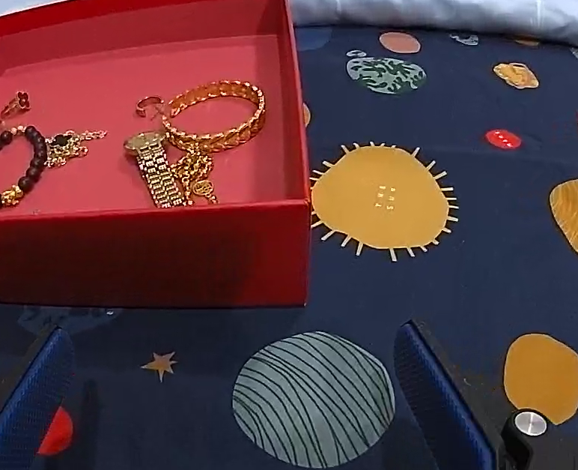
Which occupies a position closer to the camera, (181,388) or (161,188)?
(181,388)

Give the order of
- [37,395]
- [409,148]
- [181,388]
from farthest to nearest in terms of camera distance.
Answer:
[409,148], [181,388], [37,395]

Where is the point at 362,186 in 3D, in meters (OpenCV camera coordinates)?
(0.033, -0.022, 0.207)

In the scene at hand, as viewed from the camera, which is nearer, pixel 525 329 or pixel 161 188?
pixel 525 329

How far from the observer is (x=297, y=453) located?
12.9 cm

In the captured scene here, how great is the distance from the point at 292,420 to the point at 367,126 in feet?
0.525

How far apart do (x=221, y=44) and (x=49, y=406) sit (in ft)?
0.930

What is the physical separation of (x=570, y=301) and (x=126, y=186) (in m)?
0.204

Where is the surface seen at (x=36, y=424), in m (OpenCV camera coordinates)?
(-0.054, 0.043, 0.085)

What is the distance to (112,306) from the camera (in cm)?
16.2

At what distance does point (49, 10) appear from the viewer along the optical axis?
0.957 ft

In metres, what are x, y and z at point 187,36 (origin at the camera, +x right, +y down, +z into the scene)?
(-0.073, -0.148, 0.318)

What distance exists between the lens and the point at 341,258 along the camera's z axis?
0.179 meters

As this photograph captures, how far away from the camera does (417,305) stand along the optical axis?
16.3 centimetres

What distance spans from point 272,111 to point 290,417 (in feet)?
0.552

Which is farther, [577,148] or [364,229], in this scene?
[577,148]

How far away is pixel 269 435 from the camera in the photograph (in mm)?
132

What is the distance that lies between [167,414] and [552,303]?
14.7 centimetres

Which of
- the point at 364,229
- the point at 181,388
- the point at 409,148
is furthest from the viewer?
the point at 409,148

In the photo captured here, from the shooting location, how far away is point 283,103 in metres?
0.252

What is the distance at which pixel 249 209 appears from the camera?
12.7 cm

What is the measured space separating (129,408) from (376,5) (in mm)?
309

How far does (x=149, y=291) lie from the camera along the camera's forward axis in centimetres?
15.4
